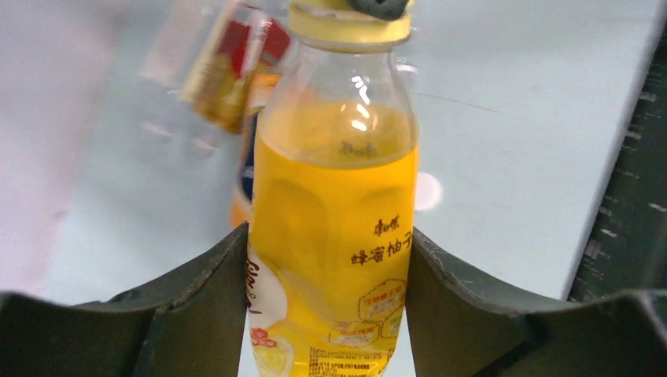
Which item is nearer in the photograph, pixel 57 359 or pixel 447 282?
pixel 57 359

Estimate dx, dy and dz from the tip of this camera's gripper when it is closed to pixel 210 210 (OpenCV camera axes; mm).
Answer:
(-163, 10, 295)

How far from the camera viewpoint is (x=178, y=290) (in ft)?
0.253

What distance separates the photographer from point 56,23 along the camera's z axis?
0.506m

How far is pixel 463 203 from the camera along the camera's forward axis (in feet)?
1.063

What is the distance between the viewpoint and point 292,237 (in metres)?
0.102

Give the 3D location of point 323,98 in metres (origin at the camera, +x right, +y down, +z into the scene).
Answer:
(-0.003, -0.023, 0.084)

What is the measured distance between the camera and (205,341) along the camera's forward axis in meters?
0.082

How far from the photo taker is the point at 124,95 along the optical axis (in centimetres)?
54.1

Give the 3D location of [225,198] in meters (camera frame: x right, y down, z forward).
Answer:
(-0.143, 0.012, 0.436)

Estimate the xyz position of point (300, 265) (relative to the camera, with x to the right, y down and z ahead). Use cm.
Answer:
(-1.1, 2.4, 10.7)

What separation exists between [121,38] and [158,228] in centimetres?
33.8

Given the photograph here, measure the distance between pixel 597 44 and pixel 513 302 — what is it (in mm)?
339

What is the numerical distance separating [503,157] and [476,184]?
0.035 metres

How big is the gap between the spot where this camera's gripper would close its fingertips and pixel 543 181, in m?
0.242

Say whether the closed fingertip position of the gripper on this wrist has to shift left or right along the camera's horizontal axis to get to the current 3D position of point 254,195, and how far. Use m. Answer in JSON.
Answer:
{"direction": "left", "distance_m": 0.023}

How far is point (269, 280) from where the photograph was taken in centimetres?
11.7

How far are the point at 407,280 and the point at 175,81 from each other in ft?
1.285

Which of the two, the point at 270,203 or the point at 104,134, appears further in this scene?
the point at 104,134

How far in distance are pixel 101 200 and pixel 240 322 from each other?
1.803ft

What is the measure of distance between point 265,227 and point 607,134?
31.6 cm

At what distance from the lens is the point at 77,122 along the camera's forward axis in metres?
0.568

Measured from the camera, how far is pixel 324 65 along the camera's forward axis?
80 millimetres

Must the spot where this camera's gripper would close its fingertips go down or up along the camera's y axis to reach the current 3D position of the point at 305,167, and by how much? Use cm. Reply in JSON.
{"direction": "up", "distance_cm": 2.3}

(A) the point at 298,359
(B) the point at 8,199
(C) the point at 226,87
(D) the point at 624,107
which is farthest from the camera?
(B) the point at 8,199

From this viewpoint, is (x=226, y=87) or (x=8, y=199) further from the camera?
(x=8, y=199)

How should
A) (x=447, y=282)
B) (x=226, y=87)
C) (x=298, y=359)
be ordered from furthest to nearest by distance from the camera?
(x=226, y=87), (x=298, y=359), (x=447, y=282)
